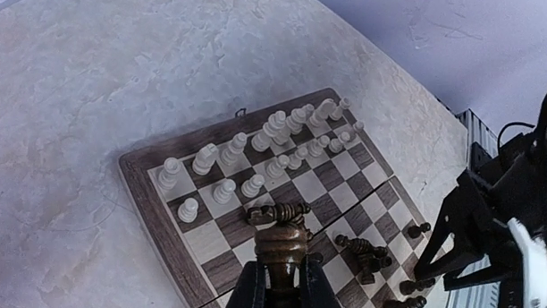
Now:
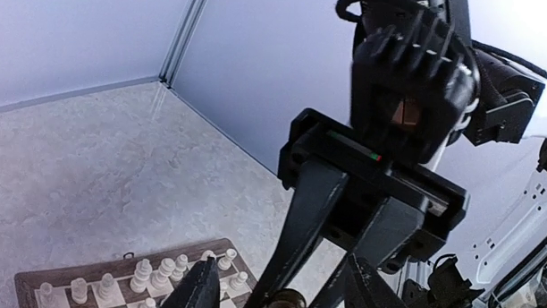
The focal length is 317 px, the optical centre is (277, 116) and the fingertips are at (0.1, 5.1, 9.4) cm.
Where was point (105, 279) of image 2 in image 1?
[238, 139]
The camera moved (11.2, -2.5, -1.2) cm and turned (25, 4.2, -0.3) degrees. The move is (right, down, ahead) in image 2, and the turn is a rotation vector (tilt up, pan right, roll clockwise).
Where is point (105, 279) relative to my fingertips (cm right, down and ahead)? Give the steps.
Match in image 1: (238, 139)
Lens distortion: too large to triangulate
Estimated depth ~ 24.3 cm
Right of the camera ~ -16.3 cm
Down from the camera ~ 15.5 cm
Offset = (right, down, depth) - fingertips = (-16.3, 15.5, 24.3) - (0.1, 5.1, 9.4) = (-16.4, 10.4, 14.9) cm
Between the fingers? no
